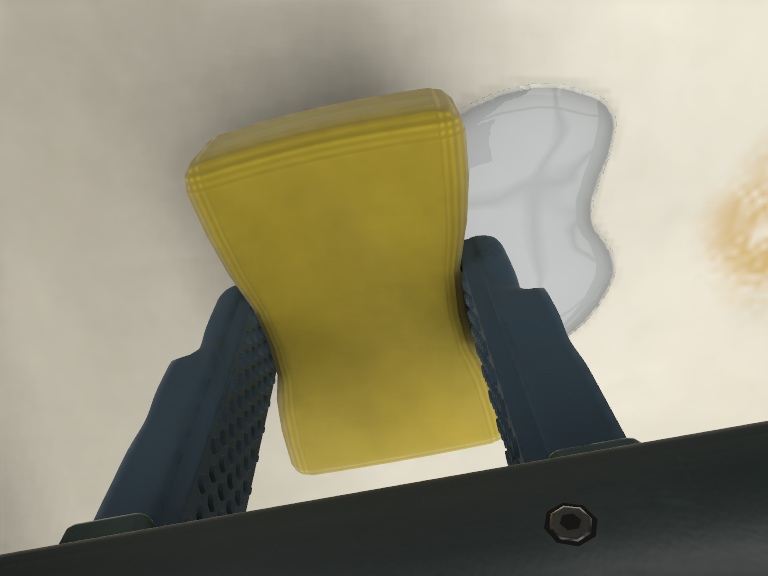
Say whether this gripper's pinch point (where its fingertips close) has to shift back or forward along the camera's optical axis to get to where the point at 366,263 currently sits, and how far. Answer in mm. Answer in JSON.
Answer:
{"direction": "back", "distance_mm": 21}

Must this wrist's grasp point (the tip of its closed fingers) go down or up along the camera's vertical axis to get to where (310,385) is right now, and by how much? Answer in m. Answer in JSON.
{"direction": "down", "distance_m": 0.022}

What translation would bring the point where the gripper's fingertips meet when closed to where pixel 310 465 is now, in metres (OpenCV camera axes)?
(-0.014, 0.044, 0.006)

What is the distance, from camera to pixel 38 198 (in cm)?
17.9

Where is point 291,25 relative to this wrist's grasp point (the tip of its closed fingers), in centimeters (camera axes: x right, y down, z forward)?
(-1.9, -7.0, 0.6)

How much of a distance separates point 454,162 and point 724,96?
0.325ft

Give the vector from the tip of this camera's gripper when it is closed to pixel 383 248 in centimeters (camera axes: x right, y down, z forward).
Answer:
(0.5, -1.0, -2.3)

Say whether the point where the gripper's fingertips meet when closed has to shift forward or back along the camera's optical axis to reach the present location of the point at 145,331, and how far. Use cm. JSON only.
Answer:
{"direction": "forward", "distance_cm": 5.0}

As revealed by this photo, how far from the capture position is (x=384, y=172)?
4.80 inches

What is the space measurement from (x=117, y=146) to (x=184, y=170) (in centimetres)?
1.9

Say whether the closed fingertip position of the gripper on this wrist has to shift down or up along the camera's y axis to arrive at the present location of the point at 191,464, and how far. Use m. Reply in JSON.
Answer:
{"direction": "down", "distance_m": 0.026}

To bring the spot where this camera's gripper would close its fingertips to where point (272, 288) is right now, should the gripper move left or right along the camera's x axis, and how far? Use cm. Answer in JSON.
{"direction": "left", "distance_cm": 2.0}

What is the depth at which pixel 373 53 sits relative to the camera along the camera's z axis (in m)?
0.16

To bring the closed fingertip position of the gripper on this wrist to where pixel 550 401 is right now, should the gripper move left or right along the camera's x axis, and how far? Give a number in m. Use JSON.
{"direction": "right", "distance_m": 0.029}

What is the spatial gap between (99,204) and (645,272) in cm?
17.1

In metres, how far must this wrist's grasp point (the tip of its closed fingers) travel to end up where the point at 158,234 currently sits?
0.07

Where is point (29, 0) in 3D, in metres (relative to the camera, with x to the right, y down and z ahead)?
(-0.090, -0.073, 0.154)

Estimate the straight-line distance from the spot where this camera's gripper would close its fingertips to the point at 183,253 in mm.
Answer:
69

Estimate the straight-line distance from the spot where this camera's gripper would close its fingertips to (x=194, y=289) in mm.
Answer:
71

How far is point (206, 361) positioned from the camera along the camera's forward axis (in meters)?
0.12
